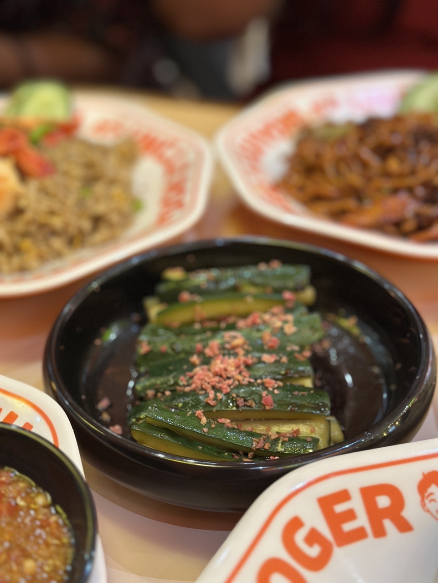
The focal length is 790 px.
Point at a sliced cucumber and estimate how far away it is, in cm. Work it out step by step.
Position in the image: (226, 434)
Opposite edges: (146, 416), (314, 451)
Apparent size = sqrt((314 - 146)^2 + (451 - 416)^2) = 172 px
Physical size: about 6.8 cm
Distance = focal length * physical size / apparent size = 790 * 6.8 / 172 = 31.2 cm
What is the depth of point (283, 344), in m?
0.359
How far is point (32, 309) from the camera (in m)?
0.425
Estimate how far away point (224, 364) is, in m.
0.344
